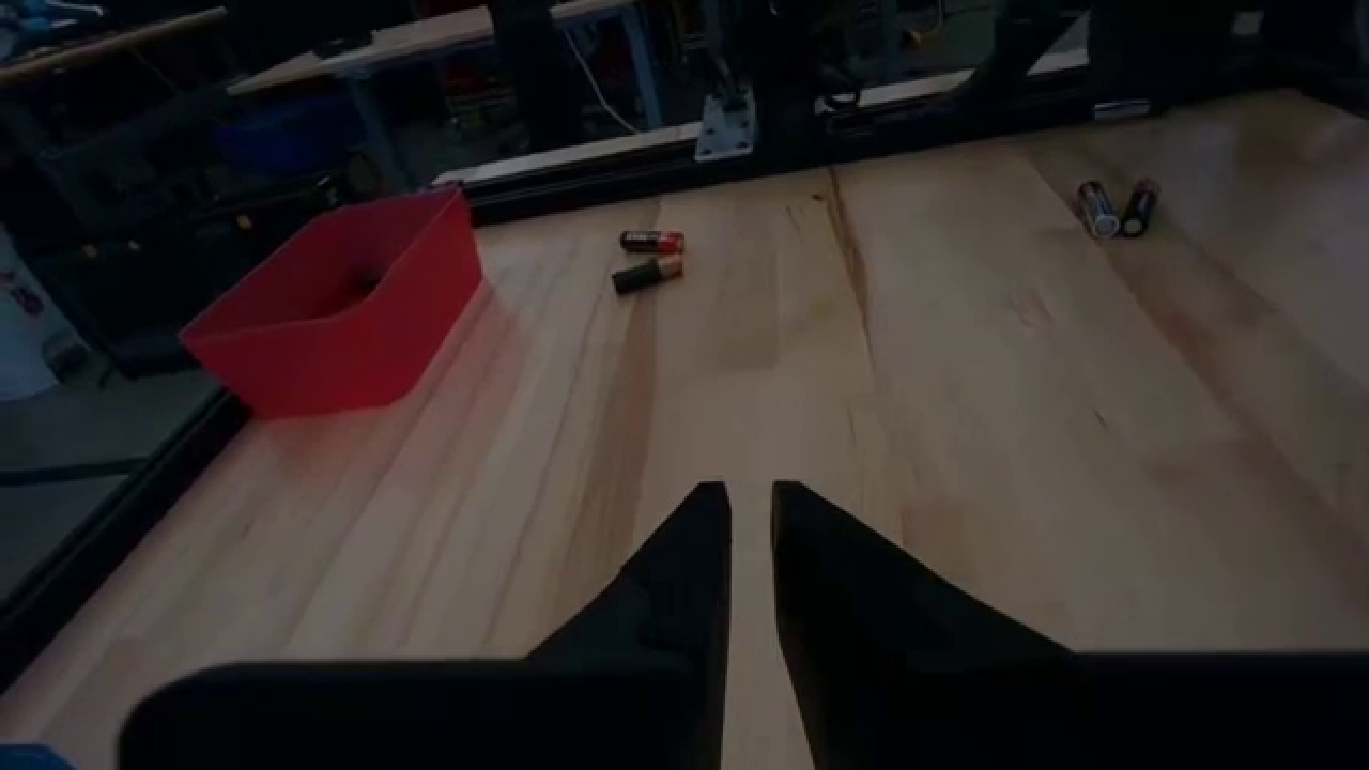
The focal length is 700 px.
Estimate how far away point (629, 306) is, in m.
0.45
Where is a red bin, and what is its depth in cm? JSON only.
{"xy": [321, 334], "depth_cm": 38.5}
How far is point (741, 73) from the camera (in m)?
0.55
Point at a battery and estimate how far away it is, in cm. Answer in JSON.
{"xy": [1096, 206], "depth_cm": 40.9}
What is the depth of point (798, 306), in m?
0.41
